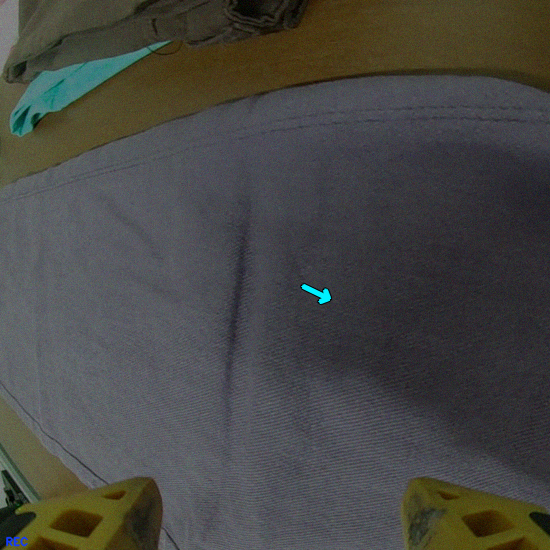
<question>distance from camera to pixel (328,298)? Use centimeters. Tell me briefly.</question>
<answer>Looks like 13.1 cm.</answer>
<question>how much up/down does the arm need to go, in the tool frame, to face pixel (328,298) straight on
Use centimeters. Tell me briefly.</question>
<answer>2.5 cm up in the wrist view.</answer>
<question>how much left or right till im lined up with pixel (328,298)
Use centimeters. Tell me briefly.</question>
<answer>1.0 cm to the right or so.</answer>
